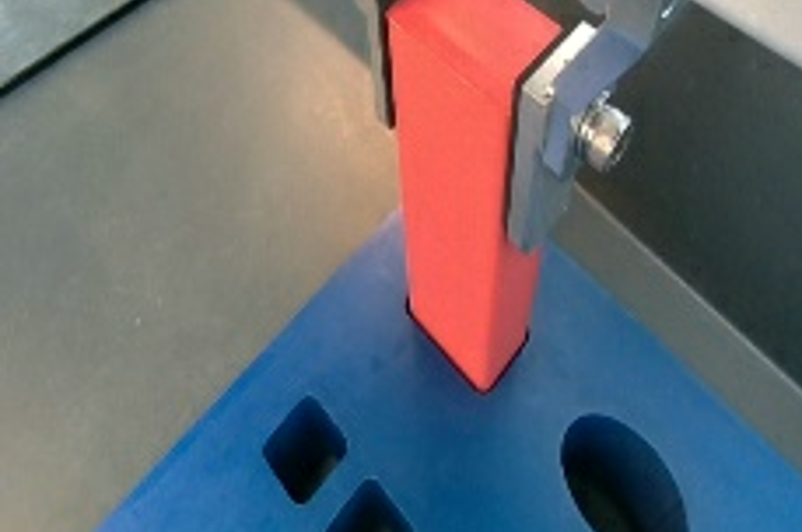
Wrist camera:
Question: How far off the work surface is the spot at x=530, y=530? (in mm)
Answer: Roughly 50 millimetres

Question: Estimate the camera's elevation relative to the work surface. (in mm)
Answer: Roughly 232 millimetres

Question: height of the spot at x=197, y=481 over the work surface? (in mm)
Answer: Roughly 49 millimetres

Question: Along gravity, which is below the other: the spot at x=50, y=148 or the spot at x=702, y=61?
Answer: The spot at x=50, y=148

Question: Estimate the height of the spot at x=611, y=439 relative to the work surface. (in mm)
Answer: Roughly 39 millimetres

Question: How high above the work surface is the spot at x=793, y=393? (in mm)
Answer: Roughly 0 millimetres

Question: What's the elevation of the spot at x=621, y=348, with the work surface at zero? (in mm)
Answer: Roughly 49 millimetres

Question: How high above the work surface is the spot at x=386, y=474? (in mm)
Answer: Roughly 50 millimetres

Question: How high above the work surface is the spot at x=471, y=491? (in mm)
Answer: Roughly 50 millimetres

